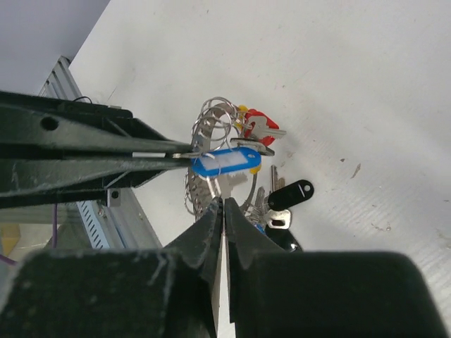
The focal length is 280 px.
- fingertips → the red tag at column 266, row 140 (millimetres): 81
- forward reach from the gripper tips to the blue tag at column 226, row 161 (millimetres): 32
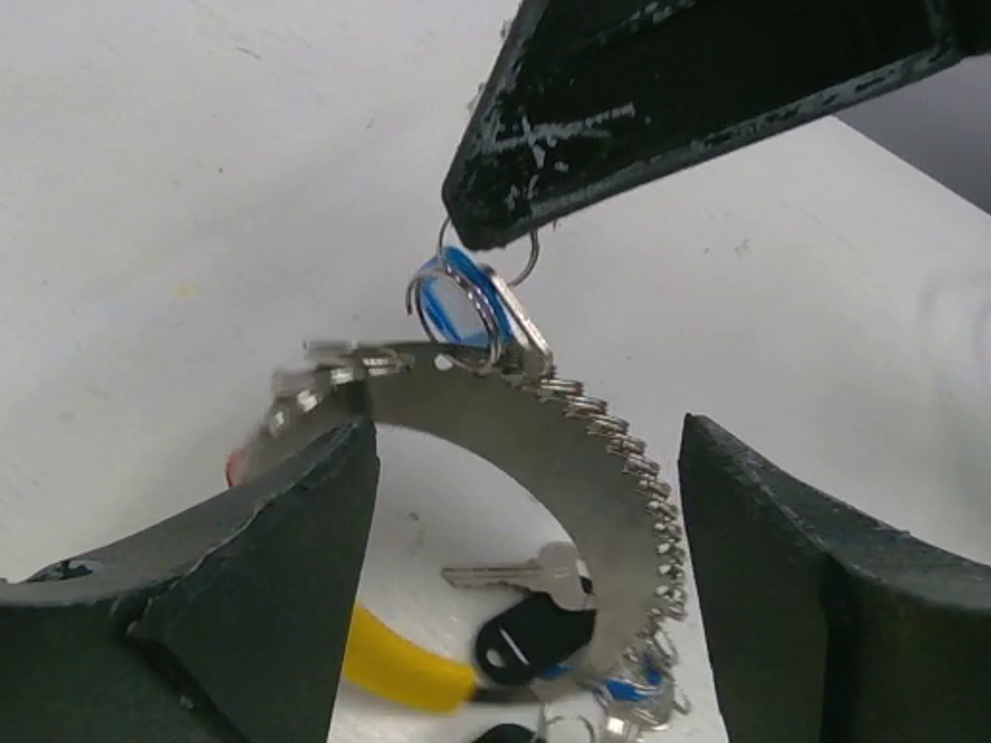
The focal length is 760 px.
- fingertips → the black tag at column 532, row 638 (millimetres): 105
